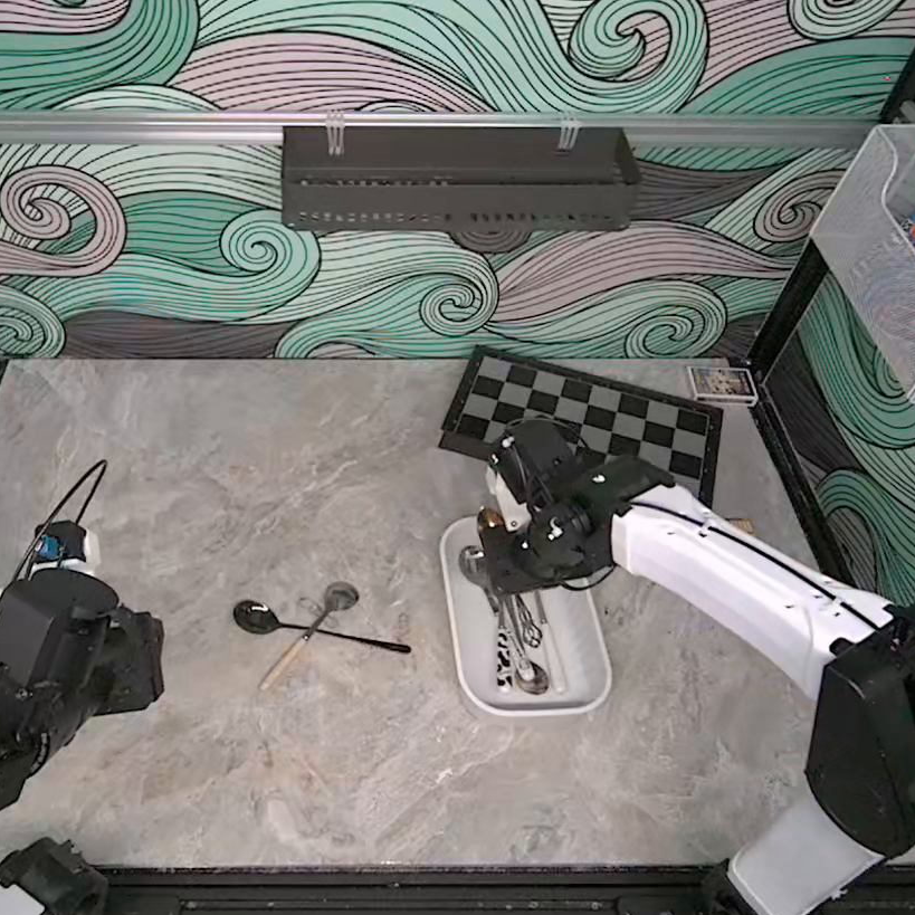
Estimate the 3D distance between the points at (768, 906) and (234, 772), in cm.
49.6
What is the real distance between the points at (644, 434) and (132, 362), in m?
0.757
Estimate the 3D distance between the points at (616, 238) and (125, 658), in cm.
86.7
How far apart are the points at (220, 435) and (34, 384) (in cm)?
30.6
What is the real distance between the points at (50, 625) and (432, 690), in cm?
54.2
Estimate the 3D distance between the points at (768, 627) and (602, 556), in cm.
13.5
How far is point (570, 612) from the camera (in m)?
0.961
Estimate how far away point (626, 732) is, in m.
0.881
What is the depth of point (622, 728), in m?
0.883
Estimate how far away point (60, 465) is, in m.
1.119
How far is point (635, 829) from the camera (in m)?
0.814
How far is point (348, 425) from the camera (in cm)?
116.2
